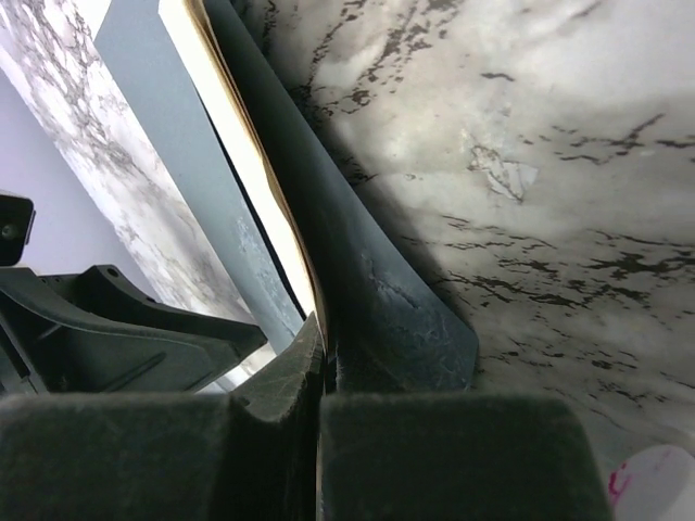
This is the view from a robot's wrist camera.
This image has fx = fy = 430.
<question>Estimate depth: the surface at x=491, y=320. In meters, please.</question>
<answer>Roughly 0.09m.</answer>
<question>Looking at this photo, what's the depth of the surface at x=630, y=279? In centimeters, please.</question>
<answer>Roughly 6cm.</answer>
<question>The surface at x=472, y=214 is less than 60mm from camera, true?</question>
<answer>No.</answer>
